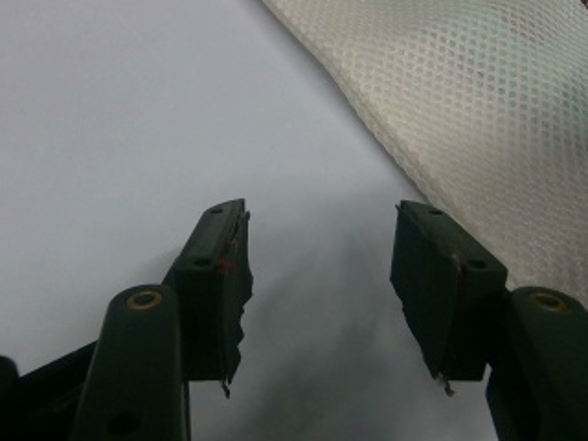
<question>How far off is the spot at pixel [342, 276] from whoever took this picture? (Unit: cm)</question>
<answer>Roughly 13 cm from the viewpoint.</answer>
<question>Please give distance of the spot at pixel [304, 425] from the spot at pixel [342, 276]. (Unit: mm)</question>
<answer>They're about 45 mm apart.</answer>
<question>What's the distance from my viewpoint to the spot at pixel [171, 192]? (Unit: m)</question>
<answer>0.14 m or so.</answer>
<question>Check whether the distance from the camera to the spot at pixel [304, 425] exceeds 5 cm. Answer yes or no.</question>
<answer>Yes</answer>
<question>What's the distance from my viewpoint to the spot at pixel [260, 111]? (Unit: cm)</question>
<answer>It's 16 cm away.</answer>
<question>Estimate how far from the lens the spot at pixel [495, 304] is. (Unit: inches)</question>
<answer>The camera is 3 in from the spot at pixel [495, 304].</answer>
